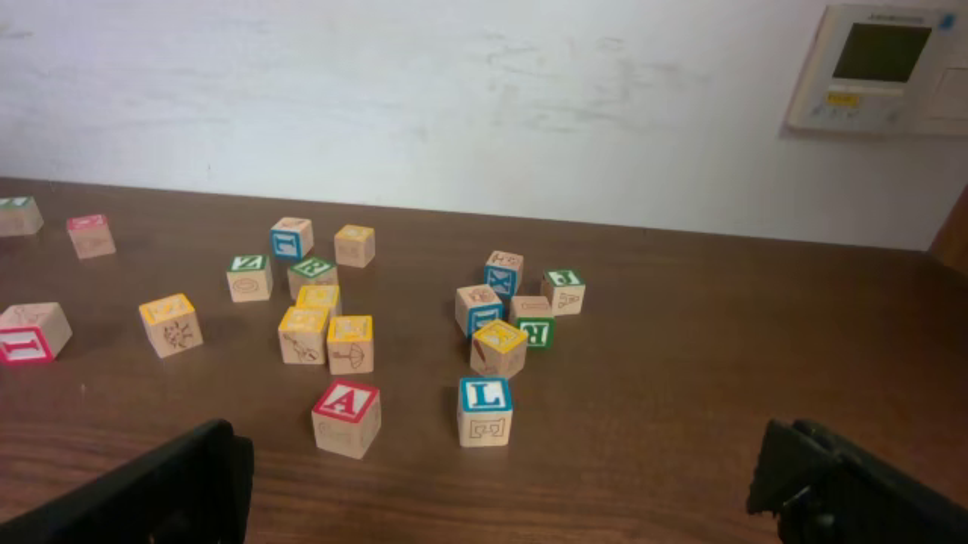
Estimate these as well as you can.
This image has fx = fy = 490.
The lateral move that lines the hand up with the plain wood-coloured block at column 354, row 241 is 12cm to the left.
Laterally, the wooden cube at column 348, row 407 lies away from the gripper tips by 8cm to the left.
The gripper's remaining advance to be level with the wooden cube at column 348, row 407 is 15cm.
The distance from the camera to the plain wood-coloured block at column 354, row 241 is 48cm.
